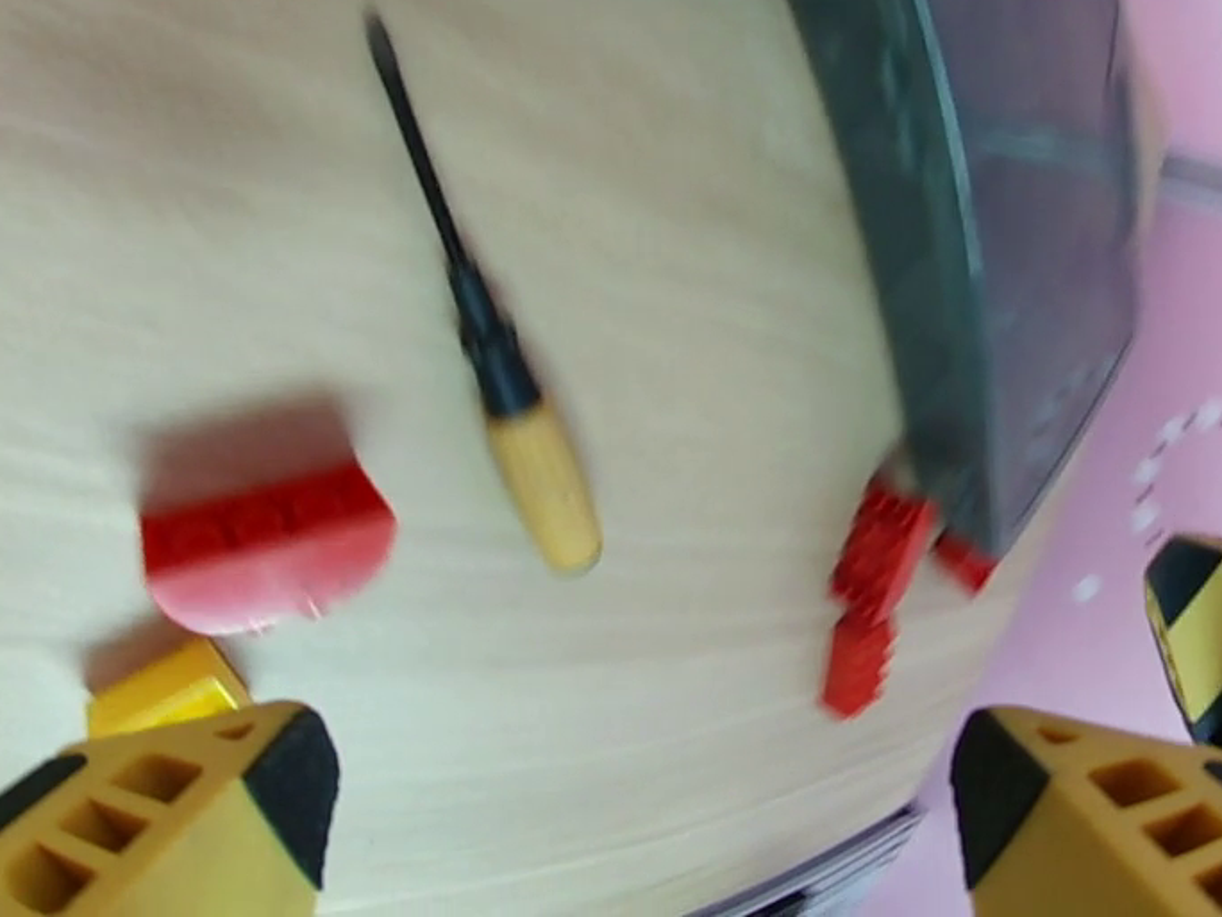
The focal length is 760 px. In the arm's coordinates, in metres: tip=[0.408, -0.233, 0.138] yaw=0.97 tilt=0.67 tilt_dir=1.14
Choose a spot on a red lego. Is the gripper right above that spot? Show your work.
Red lego: at (268, 537)
Going straight down, the gripper lands at: (342, 432)
Error right in the picture ≈ -0.028 m
Error up in the picture ≈ -0.012 m
Picture right, in the arm's axes = (cos(yaw), sin(yaw)) = (cos(0.97), sin(0.97)) = (0.565, 0.825)
Picture up, in the arm's axes = (-sin(yaw), cos(yaw)) = (-0.825, 0.565)
Move = error right × picture right + error up × picture up = -0.028 × (0.565, 0.825) + (-0.012) × (-0.825, 0.565) = (-0.006, -0.030) m
New position = tip + move = (0.408, -0.233) + (-0.006, -0.030) = (0.402, -0.263) m
Length of the move = √((-0.006)² + (-0.030)²) = 0.031 m
Lined up (within 0.02 m)? 0.031 ≥ 0.02, so no
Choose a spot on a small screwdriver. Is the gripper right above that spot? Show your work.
Small screwdriver: at (488, 349)
Going straight down, the gripper lands at: (342, 432)
Error right in the picture ≈ 0.037 m
Error up in the picture ≈ 0.018 m
Picture right, in the arm's axes = (cos(yaw), sin(yaw)) = (cos(0.97), sin(0.97)) = (0.565, 0.825)
Picture up, in the arm's axes = (-sin(yaw), cos(yaw)) = (-0.825, 0.565)
Move = error right × picture right + error up × picture up = 0.037 × (0.565, 0.825) + 0.018 × (-0.825, 0.565) = (0.006, 0.041) m
New position = tip + move = (0.408, -0.233) + (0.006, 0.041) = (0.414, -0.192) m
Length of the move = √(0.006² + 0.041²) = 0.041 m
Lined up (within 0.02 m)? 0.041 ≥ 0.02, so no
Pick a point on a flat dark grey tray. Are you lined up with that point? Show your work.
Flat dark grey tray: at (992, 224)
Going straight down, the gripper lands at: (342, 432)
Error right in the picture ≈ 0.199 m
Error up in the picture ≈ 0.046 m
Picture right, in the arm's axes = (cos(yaw), sin(yaw)) = (cos(0.97), sin(0.97)) = (0.565, 0.825)
Picture up, in the arm's axes = (-sin(yaw), cos(yaw)) = (-0.825, 0.565)
Move = error right × picture right + error up × picture up = 0.199 × (0.565, 0.825) + 0.046 × (-0.825, 0.565) = (0.074, 0.190) m
New position = tip + move = (0.408, -0.233) + (0.074, 0.190) = (0.482, -0.043) m
Length of the move = √(0.074² + 0.190²) = 0.204 m
Lined up (within 0.02 m)? 0.204 ≥ 0.02, so no
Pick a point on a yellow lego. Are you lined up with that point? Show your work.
Yellow lego: at (168, 690)
Going straight down, the gripper lands at: (342, 432)
Error right in the picture ≈ -0.068 m
Error up in the picture ≈ -0.050 m
Picture right, in the arm's axes = (cos(yaw), sin(yaw)) = (cos(0.97), sin(0.97)) = (0.565, 0.825)
Picture up, in the arm's axes = (-sin(yaw), cos(yaw)) = (-0.825, 0.565)
Move = error right × picture right + error up × picture up = -0.068 × (0.565, 0.825) + (-0.050) × (-0.825, 0.565) = (0.003, -0.084) m
New position = tip + move = (0.408, -0.233) + (0.003, -0.084) = (0.411, -0.317) m
Length of the move = √(0.003² + (-0.084)²) = 0.084 m
Lined up (within 0.02 m)? 0.084 ≥ 0.02, so no
